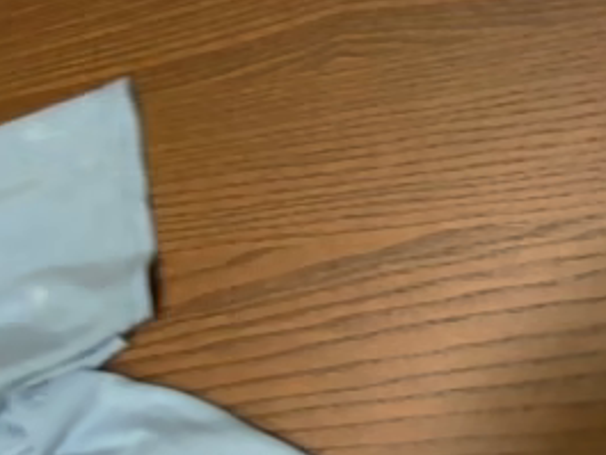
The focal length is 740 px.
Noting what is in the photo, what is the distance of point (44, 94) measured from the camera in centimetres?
38.7

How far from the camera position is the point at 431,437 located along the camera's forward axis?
0.303 m

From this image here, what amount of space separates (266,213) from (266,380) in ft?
0.247

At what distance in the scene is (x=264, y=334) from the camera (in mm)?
332

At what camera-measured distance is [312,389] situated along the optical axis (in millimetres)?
322

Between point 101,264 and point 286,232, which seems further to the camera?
point 101,264

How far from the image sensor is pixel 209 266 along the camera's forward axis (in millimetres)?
346

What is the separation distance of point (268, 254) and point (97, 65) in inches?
5.31

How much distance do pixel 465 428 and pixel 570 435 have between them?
41 mm

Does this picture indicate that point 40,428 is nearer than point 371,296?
No

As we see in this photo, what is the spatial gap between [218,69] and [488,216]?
0.143 meters

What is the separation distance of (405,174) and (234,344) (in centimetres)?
10.8

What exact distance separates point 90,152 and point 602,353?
254mm

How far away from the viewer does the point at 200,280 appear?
346 millimetres

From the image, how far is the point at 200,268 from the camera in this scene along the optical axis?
13.65 inches

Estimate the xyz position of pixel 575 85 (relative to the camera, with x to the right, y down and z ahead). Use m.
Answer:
(0.109, -0.056, 0.303)

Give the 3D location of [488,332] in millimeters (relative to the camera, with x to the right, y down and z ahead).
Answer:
(76, 43, 301)

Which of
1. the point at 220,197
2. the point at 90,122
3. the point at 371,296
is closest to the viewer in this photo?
the point at 371,296

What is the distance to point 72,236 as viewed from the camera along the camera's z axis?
371mm

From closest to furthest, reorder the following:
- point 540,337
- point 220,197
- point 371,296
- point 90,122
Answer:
point 540,337 → point 371,296 → point 220,197 → point 90,122

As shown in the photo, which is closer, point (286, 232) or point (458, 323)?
point (458, 323)

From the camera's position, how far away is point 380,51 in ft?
1.086

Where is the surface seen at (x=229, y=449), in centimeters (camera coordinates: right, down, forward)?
(-3.3, 10.1, 32.9)
